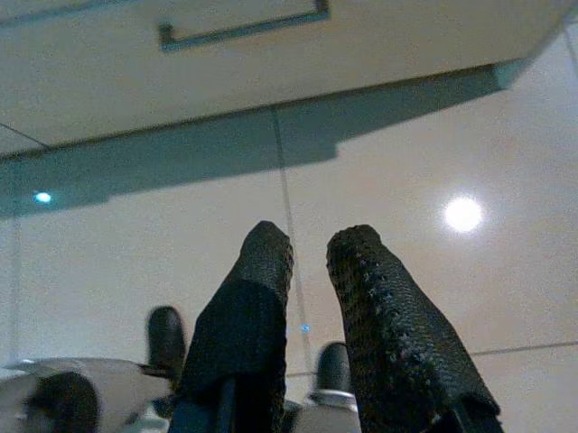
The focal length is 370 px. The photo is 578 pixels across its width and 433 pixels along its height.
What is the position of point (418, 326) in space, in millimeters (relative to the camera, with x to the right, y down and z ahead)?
(22, 19, 61)

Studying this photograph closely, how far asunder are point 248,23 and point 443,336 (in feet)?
1.588

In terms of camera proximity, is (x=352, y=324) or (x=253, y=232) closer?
(x=352, y=324)

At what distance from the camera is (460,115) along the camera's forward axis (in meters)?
0.695

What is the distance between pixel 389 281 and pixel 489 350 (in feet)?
2.207

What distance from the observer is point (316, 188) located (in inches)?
27.50

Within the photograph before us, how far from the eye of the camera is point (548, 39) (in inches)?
23.44

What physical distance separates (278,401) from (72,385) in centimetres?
39.6

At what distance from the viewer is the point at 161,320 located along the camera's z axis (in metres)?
0.647

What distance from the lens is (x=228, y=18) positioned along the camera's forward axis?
0.450 m

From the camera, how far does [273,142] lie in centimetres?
71.9

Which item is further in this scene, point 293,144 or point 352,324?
point 293,144

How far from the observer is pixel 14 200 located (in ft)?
2.489

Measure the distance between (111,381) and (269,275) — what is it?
43.4 centimetres

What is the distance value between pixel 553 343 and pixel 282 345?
727mm

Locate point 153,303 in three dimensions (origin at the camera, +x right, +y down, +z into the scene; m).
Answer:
(-0.258, 0.173, 0.691)

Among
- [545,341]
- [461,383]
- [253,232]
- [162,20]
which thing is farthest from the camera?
[545,341]

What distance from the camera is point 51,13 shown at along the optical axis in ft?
1.378

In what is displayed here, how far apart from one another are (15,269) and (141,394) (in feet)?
1.540

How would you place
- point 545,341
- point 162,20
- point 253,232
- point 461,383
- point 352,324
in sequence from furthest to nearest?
point 545,341
point 162,20
point 253,232
point 352,324
point 461,383

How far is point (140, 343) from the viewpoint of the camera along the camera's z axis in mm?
686

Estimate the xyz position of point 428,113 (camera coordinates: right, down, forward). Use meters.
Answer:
(0.266, -0.189, 0.697)
